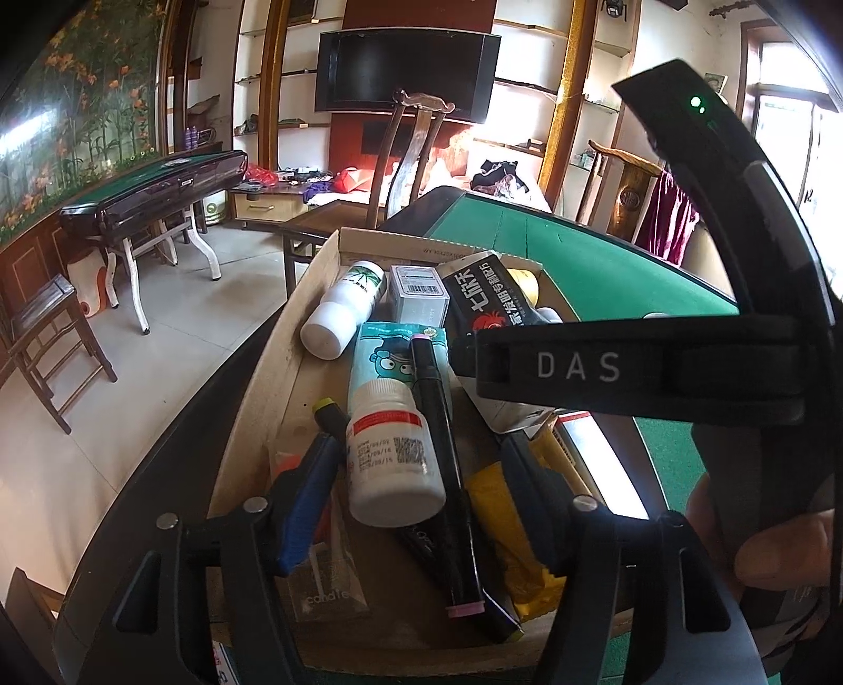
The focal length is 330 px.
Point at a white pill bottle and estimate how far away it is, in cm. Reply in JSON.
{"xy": [396, 488], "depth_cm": 9.8}
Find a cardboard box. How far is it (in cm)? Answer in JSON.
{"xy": [279, 424], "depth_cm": 15.9}
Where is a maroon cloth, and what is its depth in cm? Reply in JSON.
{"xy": [672, 215], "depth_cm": 90.2}
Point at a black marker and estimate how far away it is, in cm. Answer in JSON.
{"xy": [452, 521], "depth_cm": 11.0}
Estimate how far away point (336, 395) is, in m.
0.181
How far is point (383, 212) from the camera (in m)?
1.107
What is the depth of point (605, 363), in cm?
5.7
